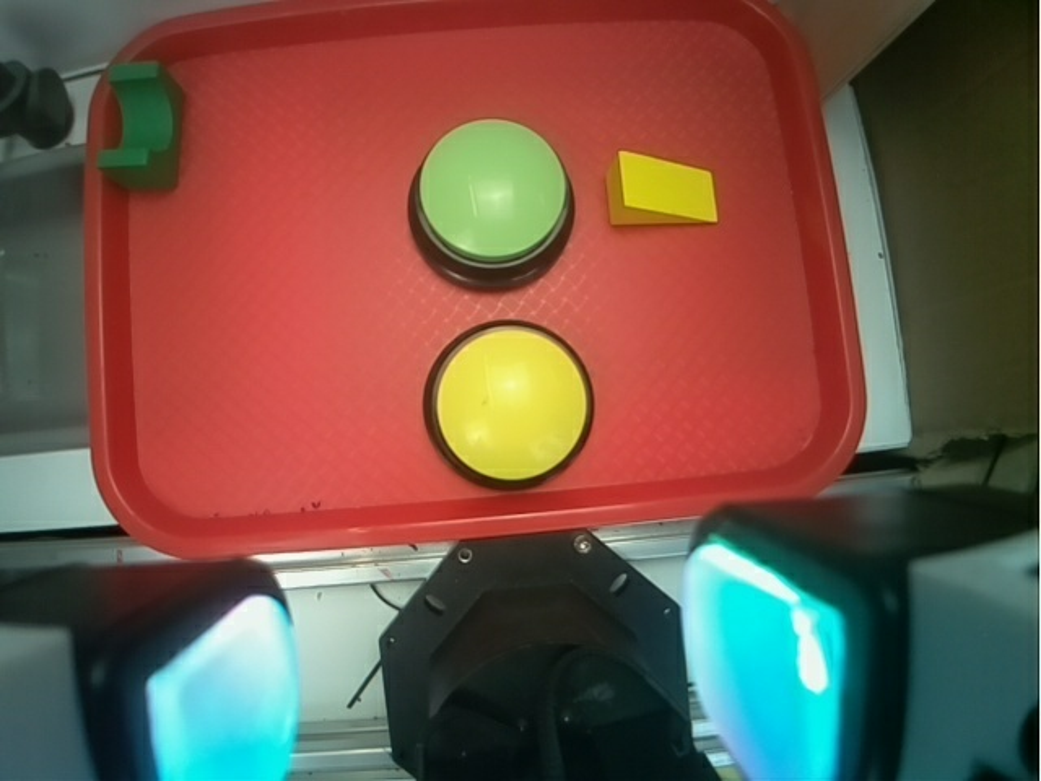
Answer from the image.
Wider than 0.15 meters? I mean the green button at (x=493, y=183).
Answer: No
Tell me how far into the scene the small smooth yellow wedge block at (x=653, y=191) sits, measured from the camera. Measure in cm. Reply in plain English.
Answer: Along the camera's viewing axis, the small smooth yellow wedge block at (x=653, y=191) is 28.1 centimeters out.
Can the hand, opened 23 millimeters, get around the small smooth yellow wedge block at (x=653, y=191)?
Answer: No
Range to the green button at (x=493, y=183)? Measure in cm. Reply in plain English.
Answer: From the lens, the green button at (x=493, y=183) is about 25.4 centimeters away.
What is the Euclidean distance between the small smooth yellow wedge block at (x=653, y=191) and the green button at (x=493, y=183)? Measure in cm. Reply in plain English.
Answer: The distance separating the small smooth yellow wedge block at (x=653, y=191) and the green button at (x=493, y=183) is roughly 8.9 centimeters.
